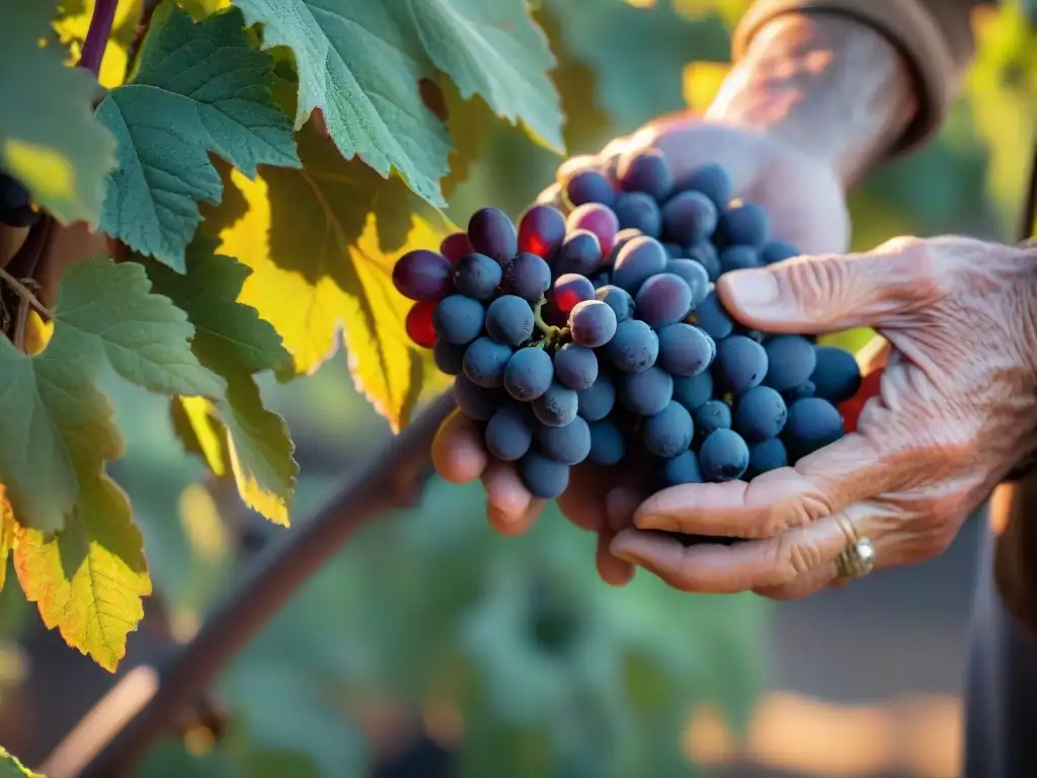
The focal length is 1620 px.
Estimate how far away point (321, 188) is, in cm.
48.7
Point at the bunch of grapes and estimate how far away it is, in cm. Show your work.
Pixel: (621, 332)
Opposite edges: (393, 274), (850, 394)
Size in the image = sqrt((850 - 393)^2 + (394 - 274)^2) = 472 px
True size ≈ 14.5 cm
Distance = focal length * true size / size in the image = 1620 * 14.5 / 472 = 49.8 cm
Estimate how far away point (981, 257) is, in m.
0.577
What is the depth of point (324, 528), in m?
0.642
